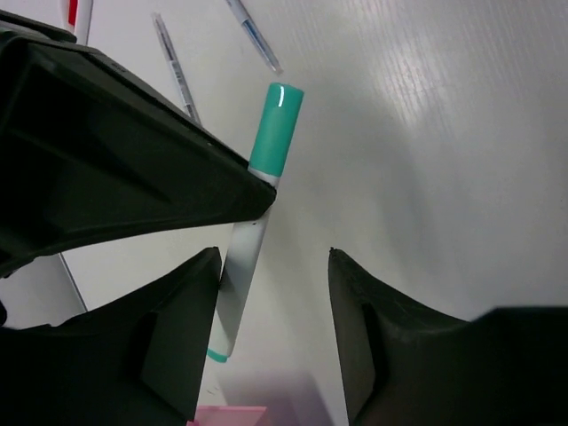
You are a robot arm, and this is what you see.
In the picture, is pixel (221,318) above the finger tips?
no

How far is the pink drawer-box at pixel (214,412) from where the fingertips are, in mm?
285 millimetres

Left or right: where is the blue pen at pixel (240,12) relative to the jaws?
left

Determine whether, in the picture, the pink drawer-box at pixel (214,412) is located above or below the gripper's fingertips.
below

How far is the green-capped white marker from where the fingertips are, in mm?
64 millimetres

